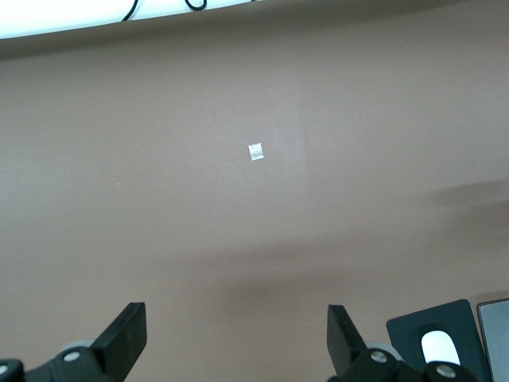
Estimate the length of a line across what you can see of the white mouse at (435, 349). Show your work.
Actual size ~ 5.8 cm
Opposite edges: (423, 353), (454, 345)
Size in pixels = sqrt((454 - 423)**2 + (353 - 345)**2) = 32 px
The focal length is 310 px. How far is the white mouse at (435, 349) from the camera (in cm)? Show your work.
Distance = focal length * actual size / size in pixels = 310 * 5.8 / 32 = 56.2 cm
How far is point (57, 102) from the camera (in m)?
0.605
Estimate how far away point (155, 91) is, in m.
0.596
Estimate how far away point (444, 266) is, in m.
0.581
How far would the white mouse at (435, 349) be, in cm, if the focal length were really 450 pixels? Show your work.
Distance = focal length * actual size / size in pixels = 450 * 5.8 / 32 = 81.6 cm
